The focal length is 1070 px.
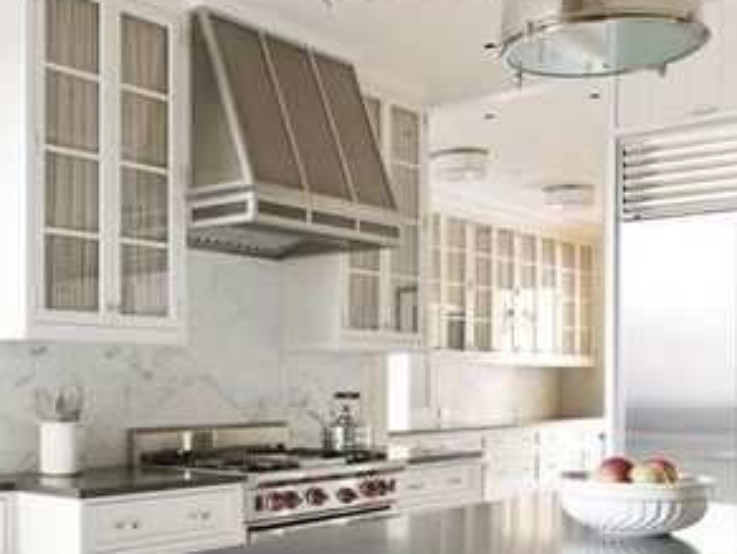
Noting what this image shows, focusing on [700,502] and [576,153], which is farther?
[576,153]

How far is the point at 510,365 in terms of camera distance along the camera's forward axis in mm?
8809

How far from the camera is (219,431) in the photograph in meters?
4.37

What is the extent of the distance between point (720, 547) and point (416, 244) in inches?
122

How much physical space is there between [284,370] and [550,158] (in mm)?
2903

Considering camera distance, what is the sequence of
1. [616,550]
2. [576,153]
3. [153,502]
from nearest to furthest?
1. [616,550]
2. [153,502]
3. [576,153]

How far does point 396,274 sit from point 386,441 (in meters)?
0.96

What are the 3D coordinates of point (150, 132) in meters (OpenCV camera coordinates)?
(-0.79, -0.52, 3.86)

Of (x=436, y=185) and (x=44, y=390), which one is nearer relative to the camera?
(x=44, y=390)

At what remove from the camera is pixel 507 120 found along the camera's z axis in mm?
5924

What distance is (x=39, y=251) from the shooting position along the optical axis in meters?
3.39

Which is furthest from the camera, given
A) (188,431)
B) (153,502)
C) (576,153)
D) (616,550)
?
(576,153)

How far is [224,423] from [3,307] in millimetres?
1325

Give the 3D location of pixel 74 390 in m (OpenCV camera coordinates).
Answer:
(-1.09, 0.42, 3.85)

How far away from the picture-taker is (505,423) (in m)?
8.47

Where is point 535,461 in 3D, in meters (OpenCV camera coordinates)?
(1.20, 1.35, 7.84)

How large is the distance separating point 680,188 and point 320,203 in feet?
4.30

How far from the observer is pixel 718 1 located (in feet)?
13.2

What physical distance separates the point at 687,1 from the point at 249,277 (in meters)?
2.82

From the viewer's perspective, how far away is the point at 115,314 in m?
3.64

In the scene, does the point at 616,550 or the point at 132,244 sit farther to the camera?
the point at 132,244

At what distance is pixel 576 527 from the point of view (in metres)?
2.50

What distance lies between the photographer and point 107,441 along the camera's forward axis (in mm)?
3944
